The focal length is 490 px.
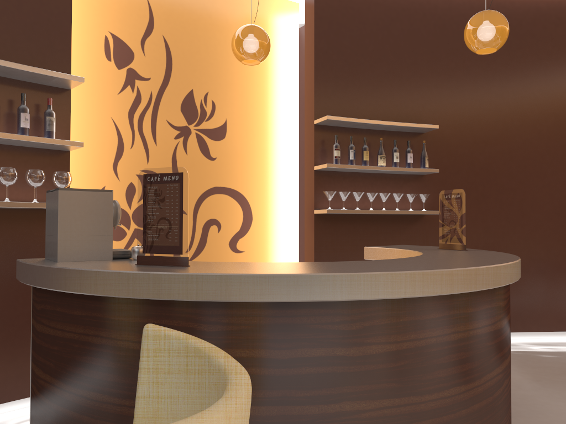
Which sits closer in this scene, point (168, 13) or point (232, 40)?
point (232, 40)

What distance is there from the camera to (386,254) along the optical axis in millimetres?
3620

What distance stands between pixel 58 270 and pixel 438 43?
4.62 metres

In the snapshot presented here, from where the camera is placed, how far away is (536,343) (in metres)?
5.24

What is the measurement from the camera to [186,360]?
116 cm

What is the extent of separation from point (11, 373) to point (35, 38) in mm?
2265

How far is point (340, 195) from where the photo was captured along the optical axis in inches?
184

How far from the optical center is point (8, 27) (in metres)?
3.26

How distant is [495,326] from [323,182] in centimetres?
272

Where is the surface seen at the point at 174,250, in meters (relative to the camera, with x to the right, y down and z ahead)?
(-0.45, 0.16, 2.04)

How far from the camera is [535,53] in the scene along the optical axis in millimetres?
5427

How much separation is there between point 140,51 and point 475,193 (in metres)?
3.73

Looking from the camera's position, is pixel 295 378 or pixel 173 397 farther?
pixel 295 378

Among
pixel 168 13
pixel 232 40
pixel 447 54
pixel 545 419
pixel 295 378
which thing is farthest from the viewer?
pixel 447 54

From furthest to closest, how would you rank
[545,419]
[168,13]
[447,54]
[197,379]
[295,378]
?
[447,54]
[168,13]
[545,419]
[295,378]
[197,379]

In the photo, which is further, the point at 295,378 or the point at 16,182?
the point at 16,182

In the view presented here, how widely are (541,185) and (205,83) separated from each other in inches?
149

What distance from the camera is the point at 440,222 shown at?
3.48 metres

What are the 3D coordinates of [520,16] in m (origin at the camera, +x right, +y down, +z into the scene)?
(2.63, -2.16, 5.42)

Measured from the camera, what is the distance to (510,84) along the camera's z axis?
5.39 metres

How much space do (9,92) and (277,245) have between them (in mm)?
2992

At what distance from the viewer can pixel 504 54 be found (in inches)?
212

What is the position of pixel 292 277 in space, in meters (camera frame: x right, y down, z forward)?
(0.03, 0.23, 1.73)
